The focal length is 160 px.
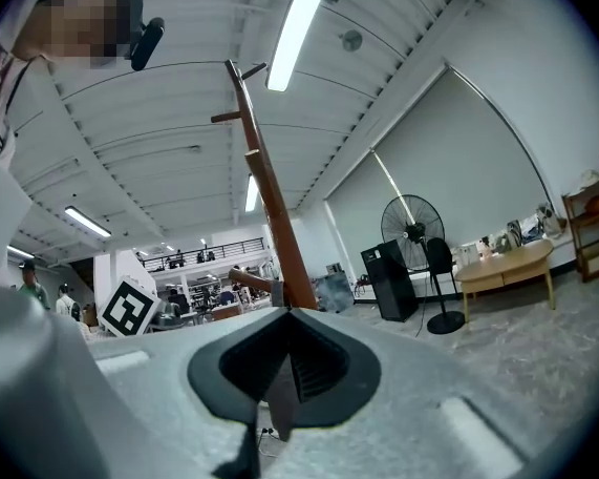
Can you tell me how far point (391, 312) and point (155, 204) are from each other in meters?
4.190

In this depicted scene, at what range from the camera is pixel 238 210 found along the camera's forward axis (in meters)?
3.454

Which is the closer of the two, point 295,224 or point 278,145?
point 278,145

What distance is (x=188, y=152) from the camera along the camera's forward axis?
1.669 m

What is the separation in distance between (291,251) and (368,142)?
274.1cm

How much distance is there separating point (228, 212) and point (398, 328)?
12.712 feet

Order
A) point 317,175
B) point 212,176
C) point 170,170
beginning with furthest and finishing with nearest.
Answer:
point 317,175, point 212,176, point 170,170

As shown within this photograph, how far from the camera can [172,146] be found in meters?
1.468

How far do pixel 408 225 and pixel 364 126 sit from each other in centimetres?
176.3

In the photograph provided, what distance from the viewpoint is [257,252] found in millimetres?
5108

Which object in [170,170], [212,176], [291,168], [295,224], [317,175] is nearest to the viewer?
[170,170]

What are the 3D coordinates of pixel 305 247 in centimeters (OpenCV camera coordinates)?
(18.8, 23.6, 472.1)

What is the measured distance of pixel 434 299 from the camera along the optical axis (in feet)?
5.733

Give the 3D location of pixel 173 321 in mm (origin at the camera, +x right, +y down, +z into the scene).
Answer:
(-167, 113, 165)

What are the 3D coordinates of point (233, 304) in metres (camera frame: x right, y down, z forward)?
(-1.378, 1.370, 3.071)

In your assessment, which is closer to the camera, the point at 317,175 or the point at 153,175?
the point at 153,175

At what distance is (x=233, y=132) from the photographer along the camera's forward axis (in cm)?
158.7

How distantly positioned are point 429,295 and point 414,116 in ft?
8.165

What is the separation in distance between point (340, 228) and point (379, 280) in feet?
5.785

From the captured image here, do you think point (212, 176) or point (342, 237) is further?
point (342, 237)

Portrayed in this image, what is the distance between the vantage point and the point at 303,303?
193 millimetres

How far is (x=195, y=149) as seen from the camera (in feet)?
5.523

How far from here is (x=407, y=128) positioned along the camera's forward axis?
1.736 metres
